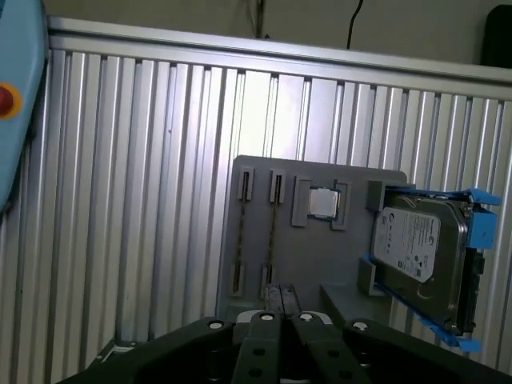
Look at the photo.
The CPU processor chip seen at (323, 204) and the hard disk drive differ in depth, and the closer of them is the hard disk drive.
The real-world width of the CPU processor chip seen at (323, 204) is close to 0.032 meters.
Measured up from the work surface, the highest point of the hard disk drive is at 0.155 meters.
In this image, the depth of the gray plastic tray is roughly 0.374 meters.
